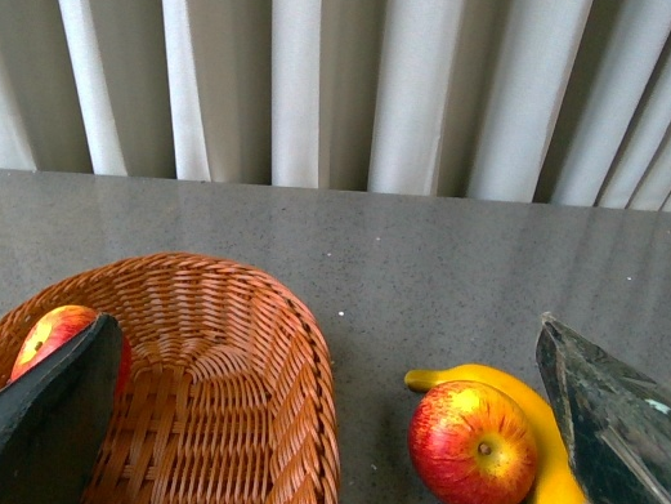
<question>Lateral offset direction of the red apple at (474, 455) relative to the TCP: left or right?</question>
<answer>right</answer>
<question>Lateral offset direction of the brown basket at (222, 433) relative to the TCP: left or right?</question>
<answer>left</answer>
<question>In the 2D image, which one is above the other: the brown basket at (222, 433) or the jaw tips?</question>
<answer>the jaw tips</answer>
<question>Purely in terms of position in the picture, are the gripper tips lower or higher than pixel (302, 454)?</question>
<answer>higher</answer>
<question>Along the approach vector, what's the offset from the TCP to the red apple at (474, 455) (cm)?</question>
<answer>10.8 cm</answer>
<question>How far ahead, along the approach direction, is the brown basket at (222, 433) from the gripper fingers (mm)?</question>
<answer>151 mm</answer>
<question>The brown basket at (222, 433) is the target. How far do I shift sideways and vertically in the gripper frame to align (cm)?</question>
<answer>left 4.6 cm; down 22.6 cm</answer>
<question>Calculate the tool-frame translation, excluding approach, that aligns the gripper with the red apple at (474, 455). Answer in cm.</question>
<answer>right 10.4 cm; down 19.1 cm</answer>
